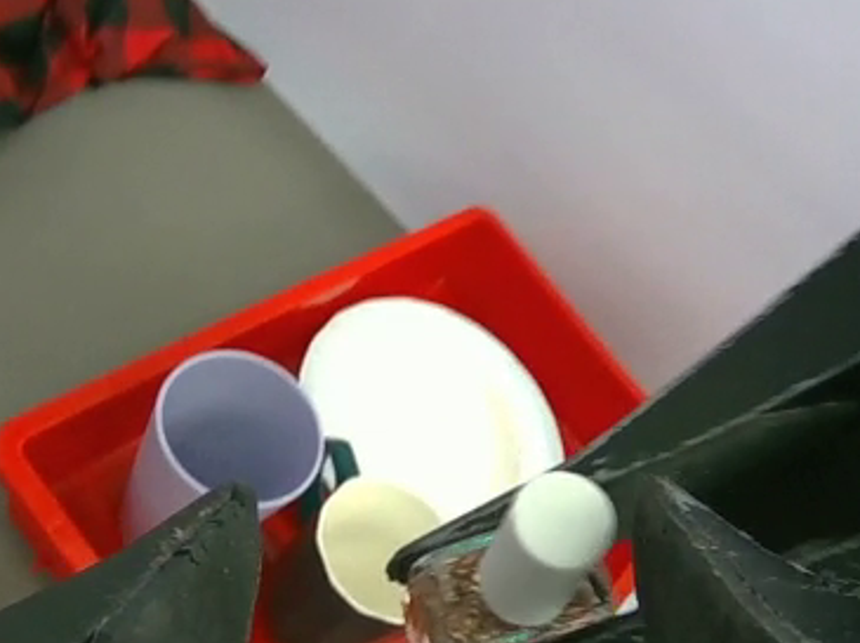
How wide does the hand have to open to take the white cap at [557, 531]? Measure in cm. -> 1.5
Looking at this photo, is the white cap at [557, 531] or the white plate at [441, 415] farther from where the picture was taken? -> white plate
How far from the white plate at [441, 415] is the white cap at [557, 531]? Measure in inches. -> 21.2
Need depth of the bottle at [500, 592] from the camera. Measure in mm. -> 152
